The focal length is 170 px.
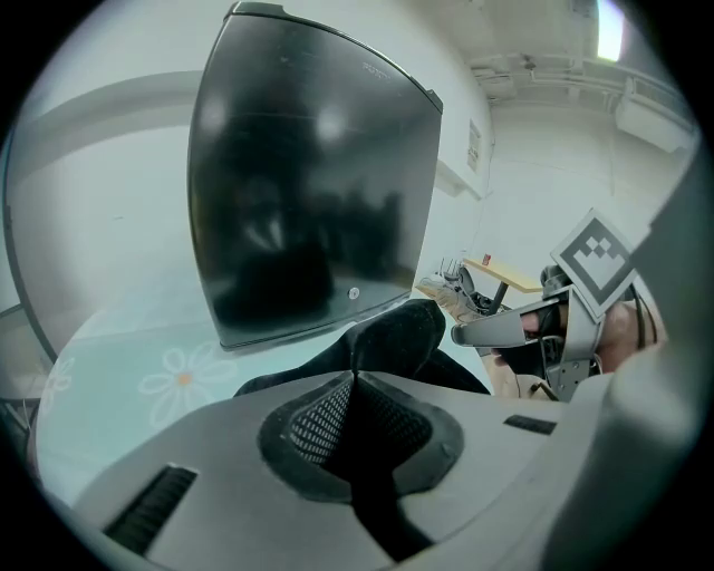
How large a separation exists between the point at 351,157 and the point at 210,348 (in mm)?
348

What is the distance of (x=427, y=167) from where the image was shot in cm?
26.9

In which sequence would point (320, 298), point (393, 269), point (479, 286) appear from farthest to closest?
1. point (479, 286)
2. point (393, 269)
3. point (320, 298)

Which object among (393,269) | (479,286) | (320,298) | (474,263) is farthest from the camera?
(479,286)

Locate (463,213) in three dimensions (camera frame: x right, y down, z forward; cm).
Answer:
(131.0, -88.8, 175.8)

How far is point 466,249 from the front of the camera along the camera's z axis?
6.983ft

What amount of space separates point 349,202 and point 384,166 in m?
0.081

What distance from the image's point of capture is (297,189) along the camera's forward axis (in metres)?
0.164

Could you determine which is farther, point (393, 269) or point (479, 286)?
point (479, 286)

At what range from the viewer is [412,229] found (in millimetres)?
309

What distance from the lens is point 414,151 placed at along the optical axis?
23.3cm

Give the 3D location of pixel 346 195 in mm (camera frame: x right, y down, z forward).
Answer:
(-13, -116, 201)

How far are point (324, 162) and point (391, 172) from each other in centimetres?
11.2

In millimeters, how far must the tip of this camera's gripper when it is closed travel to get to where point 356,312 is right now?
193

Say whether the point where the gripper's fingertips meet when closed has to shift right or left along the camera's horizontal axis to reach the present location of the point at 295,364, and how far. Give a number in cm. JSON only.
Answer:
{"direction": "left", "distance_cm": 9.7}

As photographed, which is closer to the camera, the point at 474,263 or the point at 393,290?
the point at 393,290

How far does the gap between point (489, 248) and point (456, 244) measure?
568 millimetres

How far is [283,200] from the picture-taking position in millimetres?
161

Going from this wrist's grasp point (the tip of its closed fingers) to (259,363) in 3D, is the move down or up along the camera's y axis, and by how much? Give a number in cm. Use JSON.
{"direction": "down", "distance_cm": 5.8}

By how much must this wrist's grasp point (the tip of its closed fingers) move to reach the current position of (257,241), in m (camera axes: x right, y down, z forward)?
(-0.114, -0.101, 0.052)

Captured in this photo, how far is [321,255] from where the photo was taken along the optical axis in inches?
8.47

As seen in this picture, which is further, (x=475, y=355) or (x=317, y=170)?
(x=475, y=355)

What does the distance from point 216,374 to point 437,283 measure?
72.40 inches

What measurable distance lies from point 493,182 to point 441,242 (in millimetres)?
1345

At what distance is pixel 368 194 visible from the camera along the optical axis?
219 millimetres

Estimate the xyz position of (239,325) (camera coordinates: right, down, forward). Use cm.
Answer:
(-14.7, 4.9, 18.4)

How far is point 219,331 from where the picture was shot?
174mm
